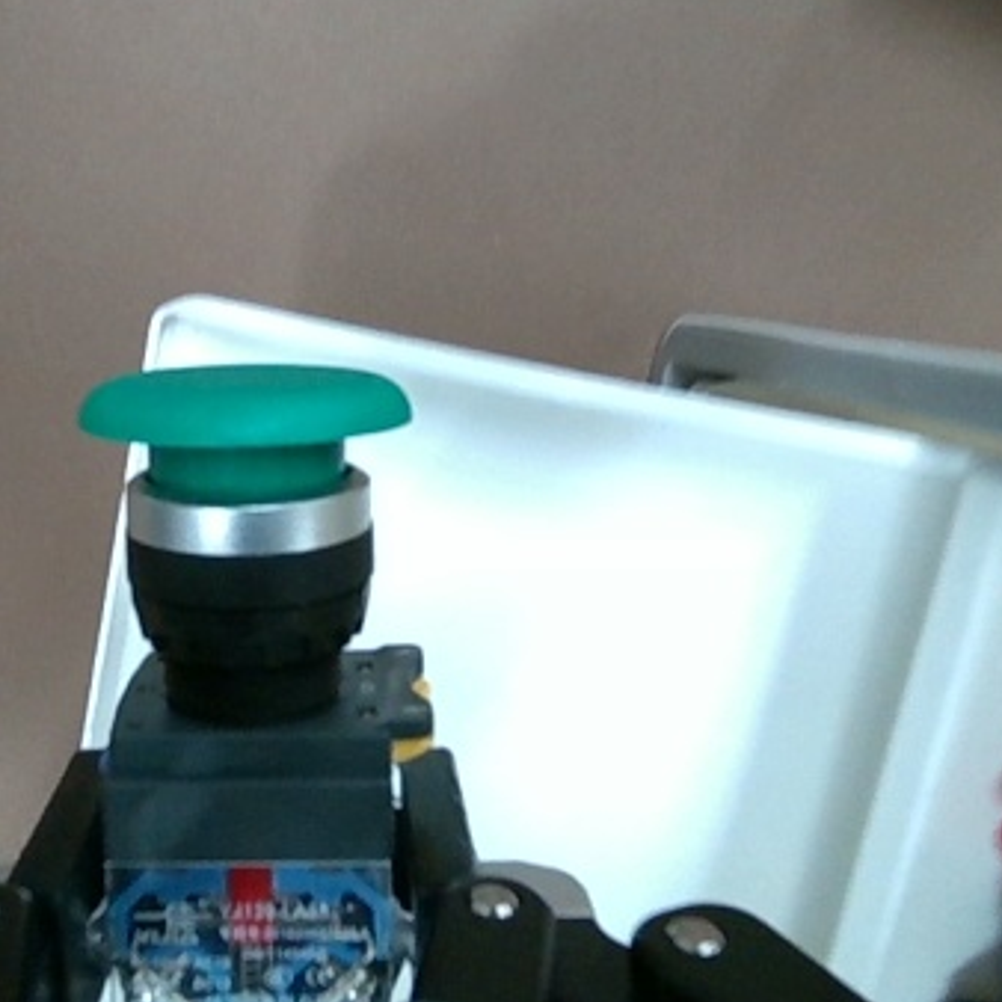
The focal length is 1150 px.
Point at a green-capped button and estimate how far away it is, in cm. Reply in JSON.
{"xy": [232, 431], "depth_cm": 12.5}
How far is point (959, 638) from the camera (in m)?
0.226
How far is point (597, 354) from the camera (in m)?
0.335
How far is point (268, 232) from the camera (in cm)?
32.6
